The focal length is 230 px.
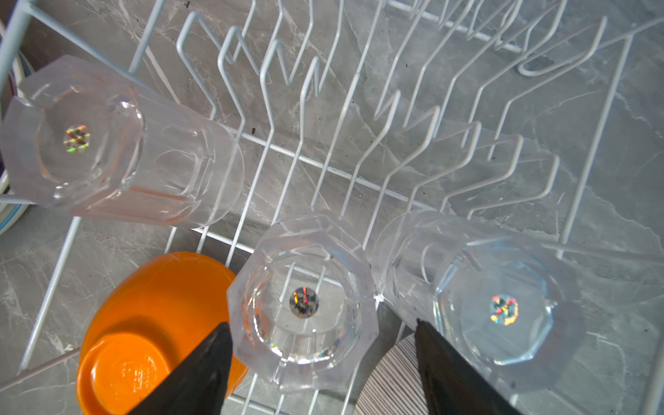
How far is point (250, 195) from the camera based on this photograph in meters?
0.215

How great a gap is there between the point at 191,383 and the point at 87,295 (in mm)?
233

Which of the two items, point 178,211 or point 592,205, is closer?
point 178,211

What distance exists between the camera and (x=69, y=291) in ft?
0.695

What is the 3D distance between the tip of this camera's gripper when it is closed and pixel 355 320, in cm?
1.7

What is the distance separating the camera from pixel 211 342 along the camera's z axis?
0.080 meters

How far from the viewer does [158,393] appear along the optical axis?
0.061 m

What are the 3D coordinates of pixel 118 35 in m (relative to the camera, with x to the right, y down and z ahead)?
(-0.193, -0.146, 0.218)

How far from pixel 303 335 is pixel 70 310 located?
0.822ft

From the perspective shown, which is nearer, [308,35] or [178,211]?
[178,211]

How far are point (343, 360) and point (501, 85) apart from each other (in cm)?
26.3

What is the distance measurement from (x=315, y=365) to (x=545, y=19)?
34.2 cm

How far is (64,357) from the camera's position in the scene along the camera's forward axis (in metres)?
0.209

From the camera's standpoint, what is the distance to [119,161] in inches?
4.11

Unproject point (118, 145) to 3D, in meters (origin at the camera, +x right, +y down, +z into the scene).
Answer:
(-0.092, -0.023, 0.104)

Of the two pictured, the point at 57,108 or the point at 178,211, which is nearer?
the point at 57,108

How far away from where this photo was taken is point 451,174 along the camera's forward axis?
0.720ft

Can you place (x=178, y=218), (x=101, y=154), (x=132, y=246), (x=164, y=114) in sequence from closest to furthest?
(x=101, y=154)
(x=164, y=114)
(x=178, y=218)
(x=132, y=246)

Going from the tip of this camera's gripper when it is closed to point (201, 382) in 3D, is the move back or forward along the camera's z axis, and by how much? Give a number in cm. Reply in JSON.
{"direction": "back", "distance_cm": 2.3}

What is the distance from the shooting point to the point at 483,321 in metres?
0.108

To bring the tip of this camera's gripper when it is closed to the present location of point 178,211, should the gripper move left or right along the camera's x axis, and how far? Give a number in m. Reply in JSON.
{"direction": "left", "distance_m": 0.088}

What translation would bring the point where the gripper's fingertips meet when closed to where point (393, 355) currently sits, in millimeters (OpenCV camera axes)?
(49, 51, 68)

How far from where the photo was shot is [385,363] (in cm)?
16.1

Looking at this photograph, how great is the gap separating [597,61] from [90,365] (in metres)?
0.462

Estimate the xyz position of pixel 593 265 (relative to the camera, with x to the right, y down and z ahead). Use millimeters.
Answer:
(255, 57, 220)

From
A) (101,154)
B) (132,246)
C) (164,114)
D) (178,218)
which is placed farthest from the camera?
(132,246)

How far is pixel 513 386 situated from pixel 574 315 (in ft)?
0.134
